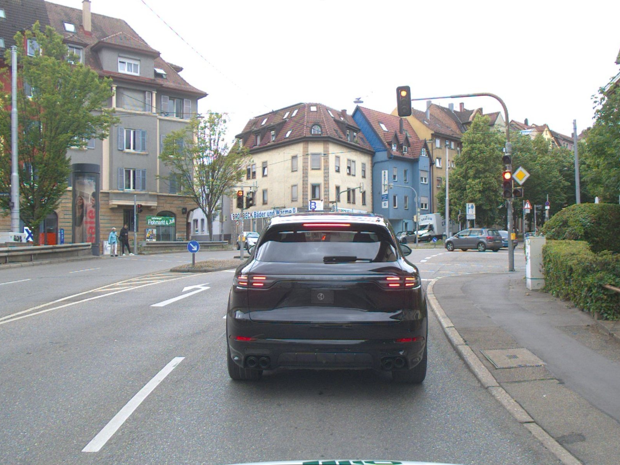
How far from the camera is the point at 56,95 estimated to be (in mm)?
27620

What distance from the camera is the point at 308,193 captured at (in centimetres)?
6897

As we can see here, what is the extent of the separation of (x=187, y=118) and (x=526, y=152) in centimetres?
4326

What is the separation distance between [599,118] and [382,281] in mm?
12982

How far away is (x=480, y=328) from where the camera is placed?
8674 millimetres

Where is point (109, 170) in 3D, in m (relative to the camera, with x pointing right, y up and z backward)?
(-16.91, 5.01, -53.16)

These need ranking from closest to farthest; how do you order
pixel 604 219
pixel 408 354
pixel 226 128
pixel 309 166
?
pixel 408 354 < pixel 604 219 < pixel 226 128 < pixel 309 166

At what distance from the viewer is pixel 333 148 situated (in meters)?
70.4

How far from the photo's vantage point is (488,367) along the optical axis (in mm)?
6647

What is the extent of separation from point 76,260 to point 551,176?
5420 centimetres

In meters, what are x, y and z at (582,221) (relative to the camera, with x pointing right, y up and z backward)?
(6.81, 0.28, -15.56)

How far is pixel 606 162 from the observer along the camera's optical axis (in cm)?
1698

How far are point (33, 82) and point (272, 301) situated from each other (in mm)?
27864

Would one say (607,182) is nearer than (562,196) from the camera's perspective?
Yes

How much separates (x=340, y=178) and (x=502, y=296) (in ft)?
197

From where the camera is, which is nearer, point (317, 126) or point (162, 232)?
point (162, 232)

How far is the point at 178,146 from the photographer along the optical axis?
166ft

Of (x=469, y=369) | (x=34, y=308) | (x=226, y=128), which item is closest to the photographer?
(x=469, y=369)

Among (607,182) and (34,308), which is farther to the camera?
(607,182)

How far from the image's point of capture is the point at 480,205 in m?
64.7

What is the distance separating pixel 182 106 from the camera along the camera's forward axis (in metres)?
57.9

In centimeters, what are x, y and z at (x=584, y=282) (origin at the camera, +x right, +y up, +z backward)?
(410, -71, -928)

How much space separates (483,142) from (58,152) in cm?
4687
